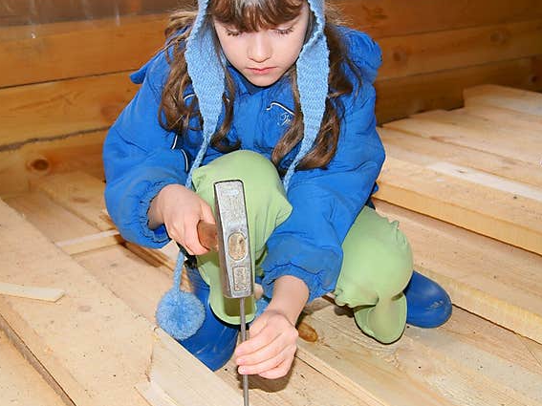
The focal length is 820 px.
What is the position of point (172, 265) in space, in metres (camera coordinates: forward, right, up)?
(2.12, -0.26, -0.16)

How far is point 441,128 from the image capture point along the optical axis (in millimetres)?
3217

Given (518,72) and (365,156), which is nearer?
(365,156)

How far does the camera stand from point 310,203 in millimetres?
1592

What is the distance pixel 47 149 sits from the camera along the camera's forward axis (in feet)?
9.06

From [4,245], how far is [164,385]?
90 cm

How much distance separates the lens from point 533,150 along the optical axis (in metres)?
2.88

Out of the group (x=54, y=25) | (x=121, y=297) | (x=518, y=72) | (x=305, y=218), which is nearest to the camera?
(x=305, y=218)

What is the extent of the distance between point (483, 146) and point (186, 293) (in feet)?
5.33

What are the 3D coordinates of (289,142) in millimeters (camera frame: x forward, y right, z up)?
(1670, 36, 121)

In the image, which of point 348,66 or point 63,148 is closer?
point 348,66

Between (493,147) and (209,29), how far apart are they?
159cm

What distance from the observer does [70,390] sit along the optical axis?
154 centimetres

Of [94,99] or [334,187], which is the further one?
[94,99]

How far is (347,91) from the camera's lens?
66.3 inches

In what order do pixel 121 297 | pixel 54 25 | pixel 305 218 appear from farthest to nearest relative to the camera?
pixel 54 25
pixel 121 297
pixel 305 218

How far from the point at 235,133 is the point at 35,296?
1.99ft

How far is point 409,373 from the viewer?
65.7 inches

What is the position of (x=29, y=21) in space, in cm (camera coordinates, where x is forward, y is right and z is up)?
(262, -77, 58)

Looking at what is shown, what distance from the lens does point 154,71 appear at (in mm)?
1747

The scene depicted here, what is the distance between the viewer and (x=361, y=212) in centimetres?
177

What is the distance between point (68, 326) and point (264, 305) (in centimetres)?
43

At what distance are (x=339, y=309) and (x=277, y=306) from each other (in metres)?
0.61
